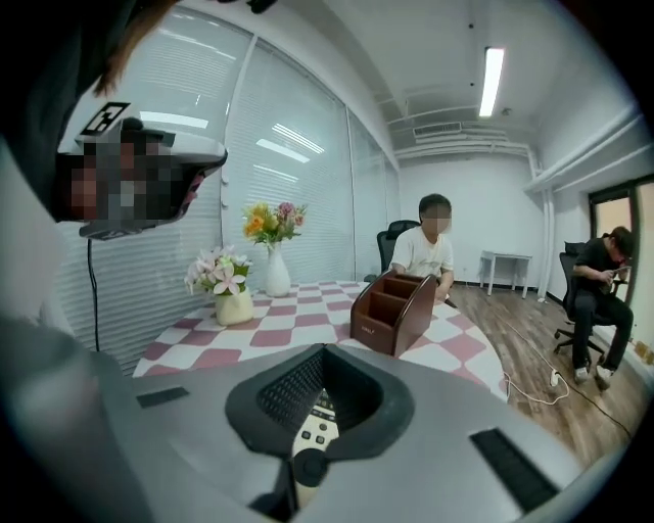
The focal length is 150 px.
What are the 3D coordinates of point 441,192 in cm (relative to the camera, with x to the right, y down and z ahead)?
(227.7, -149.0, 246.4)

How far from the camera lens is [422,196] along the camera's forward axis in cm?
270.8

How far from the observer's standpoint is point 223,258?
31.9 centimetres

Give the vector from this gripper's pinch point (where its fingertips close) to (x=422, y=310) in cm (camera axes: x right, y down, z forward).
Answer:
(18.2, 2.5, 14.5)

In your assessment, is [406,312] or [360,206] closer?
[406,312]

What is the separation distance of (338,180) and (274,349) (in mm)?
1254

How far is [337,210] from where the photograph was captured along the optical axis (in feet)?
3.824

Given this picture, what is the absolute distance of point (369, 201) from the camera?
1633 mm

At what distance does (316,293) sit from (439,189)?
3.401 metres

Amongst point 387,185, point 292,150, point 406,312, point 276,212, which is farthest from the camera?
point 387,185

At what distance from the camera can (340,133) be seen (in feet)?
3.709

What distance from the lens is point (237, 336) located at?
29.5 centimetres

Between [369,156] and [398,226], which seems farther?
[369,156]

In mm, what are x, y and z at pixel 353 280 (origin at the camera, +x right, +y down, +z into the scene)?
(245, 124, 1445)

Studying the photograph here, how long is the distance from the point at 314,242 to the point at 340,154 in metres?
0.845

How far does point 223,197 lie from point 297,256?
1.628ft

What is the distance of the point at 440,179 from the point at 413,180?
22.39 inches

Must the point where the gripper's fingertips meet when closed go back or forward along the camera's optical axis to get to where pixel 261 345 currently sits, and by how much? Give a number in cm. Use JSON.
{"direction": "forward", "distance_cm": 16.2}

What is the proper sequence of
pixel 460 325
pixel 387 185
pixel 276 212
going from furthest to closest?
pixel 387 185
pixel 276 212
pixel 460 325

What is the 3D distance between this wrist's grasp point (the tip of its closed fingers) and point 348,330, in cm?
23.6

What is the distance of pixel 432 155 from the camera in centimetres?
239.1

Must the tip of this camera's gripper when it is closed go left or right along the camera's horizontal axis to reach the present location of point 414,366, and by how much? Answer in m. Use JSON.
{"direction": "right", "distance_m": 0.053}

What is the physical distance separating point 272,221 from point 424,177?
3.488m

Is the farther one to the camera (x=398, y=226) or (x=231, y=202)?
(x=398, y=226)

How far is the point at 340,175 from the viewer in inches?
45.75

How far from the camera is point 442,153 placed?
2.257 metres

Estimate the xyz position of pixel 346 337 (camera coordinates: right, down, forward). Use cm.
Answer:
(4.0, 14.2, 29.4)
